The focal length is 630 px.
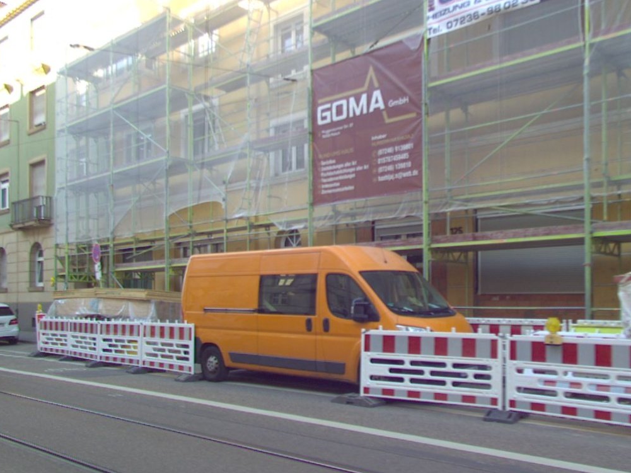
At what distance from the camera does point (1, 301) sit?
99.3ft

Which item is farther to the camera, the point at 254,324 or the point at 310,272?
the point at 254,324

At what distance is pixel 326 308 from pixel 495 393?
307 cm

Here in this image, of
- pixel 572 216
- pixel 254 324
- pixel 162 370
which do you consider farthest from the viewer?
pixel 162 370

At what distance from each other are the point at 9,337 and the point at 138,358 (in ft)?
11.8

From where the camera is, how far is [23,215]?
94.6ft

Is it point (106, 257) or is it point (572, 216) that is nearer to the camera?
point (572, 216)

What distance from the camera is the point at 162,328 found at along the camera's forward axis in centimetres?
1301

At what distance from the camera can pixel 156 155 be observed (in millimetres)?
21788

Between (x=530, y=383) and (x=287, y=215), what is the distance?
9.20 meters

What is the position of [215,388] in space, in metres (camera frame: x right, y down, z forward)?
(-1.77, 2.63, 11.04)

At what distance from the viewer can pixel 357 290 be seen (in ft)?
30.4

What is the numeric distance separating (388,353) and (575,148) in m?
5.94

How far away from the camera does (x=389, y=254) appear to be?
10.8 m

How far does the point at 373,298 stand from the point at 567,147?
17.8ft

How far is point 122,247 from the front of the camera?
73.0 feet

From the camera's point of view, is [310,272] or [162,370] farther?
[162,370]

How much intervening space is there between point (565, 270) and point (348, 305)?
16.5 ft

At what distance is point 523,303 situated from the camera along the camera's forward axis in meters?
12.4

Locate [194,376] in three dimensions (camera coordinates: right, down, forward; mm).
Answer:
(-2330, 2639, 12065)

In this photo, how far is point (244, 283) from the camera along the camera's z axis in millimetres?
11336

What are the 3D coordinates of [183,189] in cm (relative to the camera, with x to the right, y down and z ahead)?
(-425, -146, 2070)

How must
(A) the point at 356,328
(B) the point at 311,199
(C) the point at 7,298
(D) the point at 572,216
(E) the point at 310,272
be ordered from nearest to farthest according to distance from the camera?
(A) the point at 356,328 < (E) the point at 310,272 < (D) the point at 572,216 < (B) the point at 311,199 < (C) the point at 7,298
